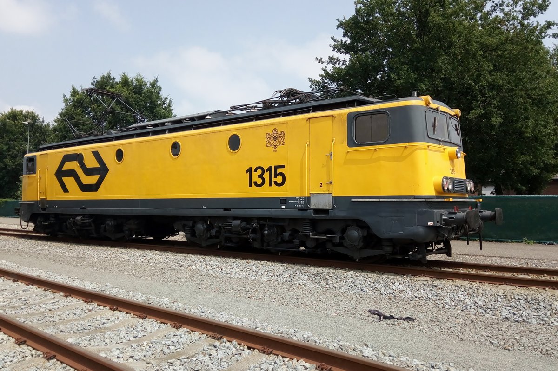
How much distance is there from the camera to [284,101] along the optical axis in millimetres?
11234

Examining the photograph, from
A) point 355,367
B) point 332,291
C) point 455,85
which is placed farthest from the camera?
point 455,85

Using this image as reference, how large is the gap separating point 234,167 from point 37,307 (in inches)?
215

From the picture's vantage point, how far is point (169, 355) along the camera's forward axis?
470cm

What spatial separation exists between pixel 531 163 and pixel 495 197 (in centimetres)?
999

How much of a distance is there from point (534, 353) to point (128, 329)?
4.75m

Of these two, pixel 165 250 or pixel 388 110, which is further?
pixel 165 250

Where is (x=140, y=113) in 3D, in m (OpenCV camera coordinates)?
(-13.34, -6.97, 41.62)

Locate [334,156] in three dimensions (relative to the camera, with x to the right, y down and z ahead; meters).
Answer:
(1.17, -0.61, 9.15)

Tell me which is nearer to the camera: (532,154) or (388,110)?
(388,110)

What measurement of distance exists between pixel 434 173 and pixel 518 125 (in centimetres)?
1344

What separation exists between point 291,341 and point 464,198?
238 inches

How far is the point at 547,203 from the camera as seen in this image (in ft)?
47.0

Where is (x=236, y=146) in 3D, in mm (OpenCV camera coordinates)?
(-1067, -979, 10859)

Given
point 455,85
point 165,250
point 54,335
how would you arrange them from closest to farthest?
1. point 54,335
2. point 165,250
3. point 455,85

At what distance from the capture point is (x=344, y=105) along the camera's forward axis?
9.45 metres

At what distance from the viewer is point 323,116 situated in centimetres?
938

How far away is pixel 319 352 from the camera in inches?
170

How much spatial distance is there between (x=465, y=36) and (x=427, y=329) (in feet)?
56.7

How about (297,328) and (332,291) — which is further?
(332,291)

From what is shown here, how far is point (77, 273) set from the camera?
31.6ft

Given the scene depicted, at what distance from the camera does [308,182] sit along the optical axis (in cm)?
953

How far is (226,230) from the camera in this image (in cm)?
1134
